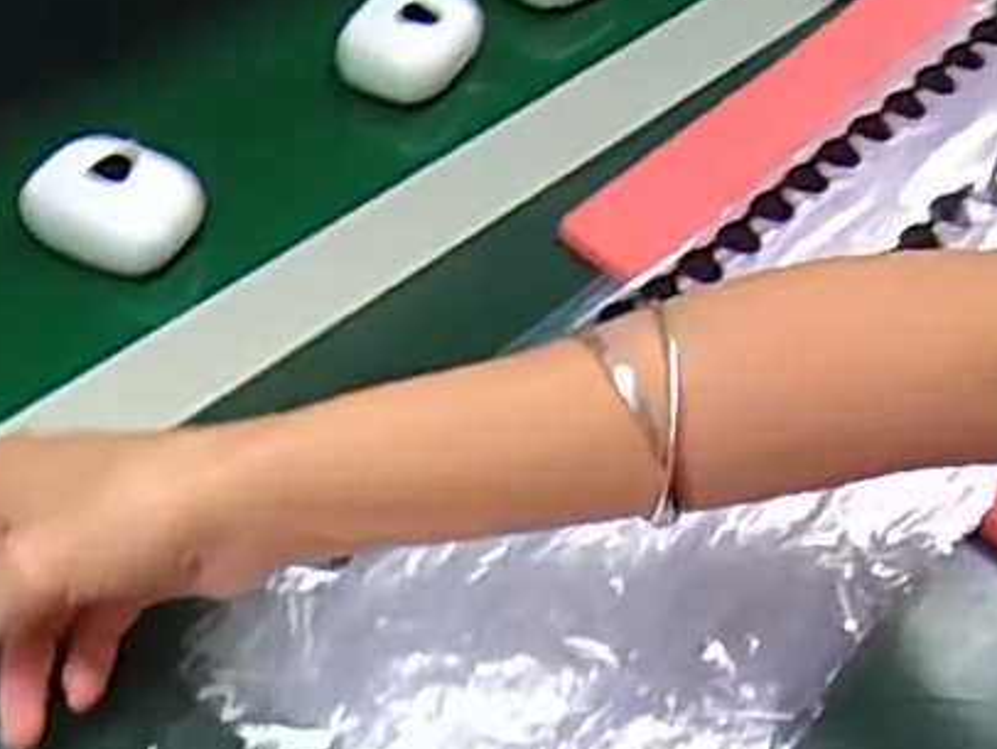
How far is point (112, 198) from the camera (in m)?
0.494
